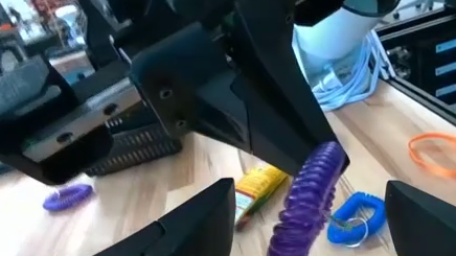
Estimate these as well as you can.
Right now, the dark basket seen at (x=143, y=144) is 15 inches from the gripper tips.
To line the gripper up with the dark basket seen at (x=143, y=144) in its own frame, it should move 7 inches to the left and 4 inches down.
